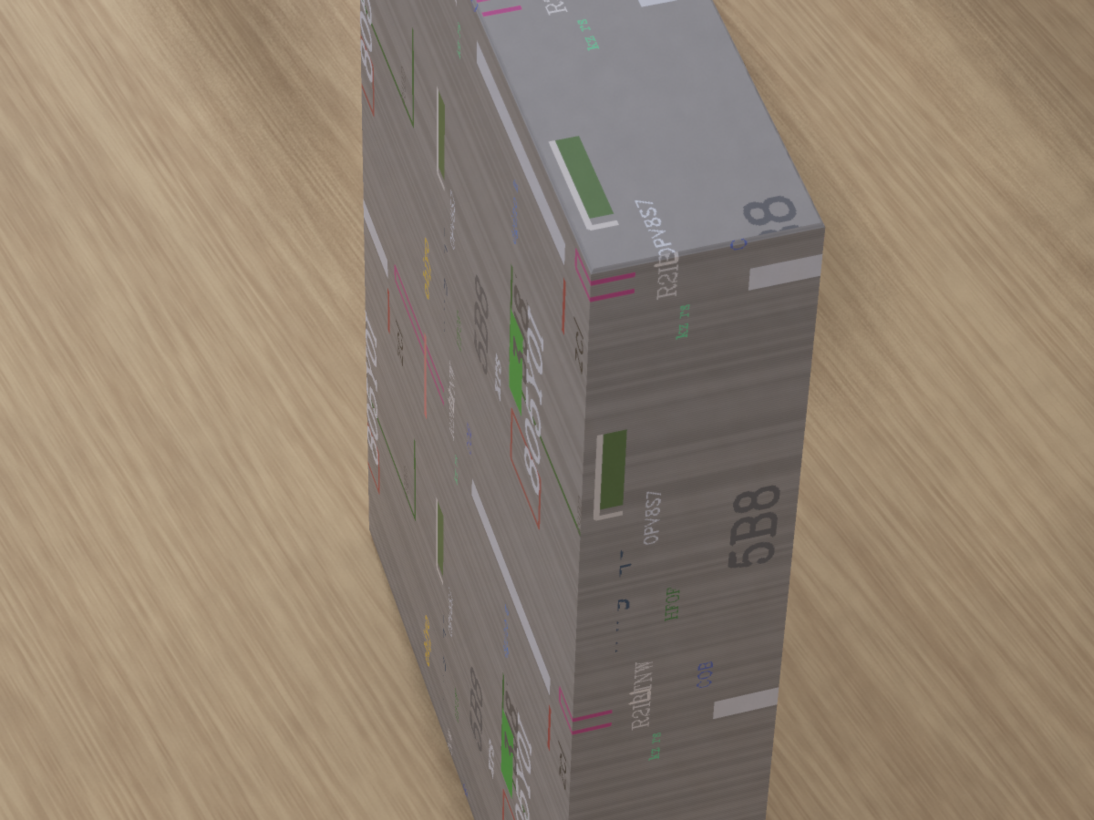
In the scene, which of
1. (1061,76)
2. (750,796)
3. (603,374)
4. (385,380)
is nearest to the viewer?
(603,374)

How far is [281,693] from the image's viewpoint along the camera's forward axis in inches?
46.49

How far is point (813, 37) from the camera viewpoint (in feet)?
4.534

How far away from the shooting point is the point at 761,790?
3.396 ft

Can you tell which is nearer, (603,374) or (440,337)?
(603,374)

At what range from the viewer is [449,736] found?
1161 mm

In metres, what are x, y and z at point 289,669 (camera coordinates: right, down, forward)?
(-0.076, 0.077, 1.187)

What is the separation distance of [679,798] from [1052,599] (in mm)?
224

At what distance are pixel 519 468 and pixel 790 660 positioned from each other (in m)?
0.226

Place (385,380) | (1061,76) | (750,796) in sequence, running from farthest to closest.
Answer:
(1061,76)
(385,380)
(750,796)

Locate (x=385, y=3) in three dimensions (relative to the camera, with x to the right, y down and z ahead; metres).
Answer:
(-0.042, -0.105, 1.035)

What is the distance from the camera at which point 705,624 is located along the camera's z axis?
0.977 meters

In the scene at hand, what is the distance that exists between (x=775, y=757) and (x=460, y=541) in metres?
0.140

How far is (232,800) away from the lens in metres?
1.154

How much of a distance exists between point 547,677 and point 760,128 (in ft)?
0.567

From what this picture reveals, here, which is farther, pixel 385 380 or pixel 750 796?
pixel 385 380

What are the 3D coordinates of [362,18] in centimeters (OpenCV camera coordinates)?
(-4.9, -10.4, 106.9)

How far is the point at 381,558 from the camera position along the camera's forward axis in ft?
3.980

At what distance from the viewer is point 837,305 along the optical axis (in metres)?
1.294

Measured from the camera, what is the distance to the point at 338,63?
136.8 centimetres

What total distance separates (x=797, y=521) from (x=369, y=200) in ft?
0.643

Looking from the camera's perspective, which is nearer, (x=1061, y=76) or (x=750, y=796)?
(x=750, y=796)

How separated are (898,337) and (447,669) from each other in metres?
0.222
